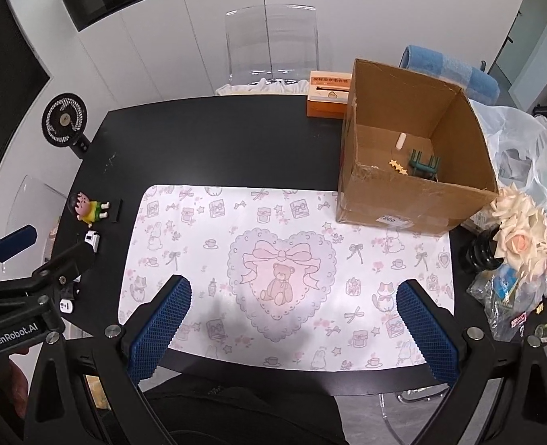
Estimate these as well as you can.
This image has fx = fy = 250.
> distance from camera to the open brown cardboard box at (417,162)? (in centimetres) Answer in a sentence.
In this image, the depth of the open brown cardboard box at (417,162) is roughly 49.0cm.
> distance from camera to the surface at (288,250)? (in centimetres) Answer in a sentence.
In this image, the depth of the surface at (288,250) is roughly 52.0cm.
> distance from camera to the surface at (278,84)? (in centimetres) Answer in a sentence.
In this image, the depth of the surface at (278,84) is roughly 108.4cm.
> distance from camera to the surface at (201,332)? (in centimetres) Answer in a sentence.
In this image, the depth of the surface at (201,332) is roughly 47.7cm.
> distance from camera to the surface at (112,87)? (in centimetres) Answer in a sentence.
In this image, the depth of the surface at (112,87) is roughly 138.0cm.
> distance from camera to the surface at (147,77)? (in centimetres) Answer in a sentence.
In this image, the depth of the surface at (147,77) is roughly 134.0cm.
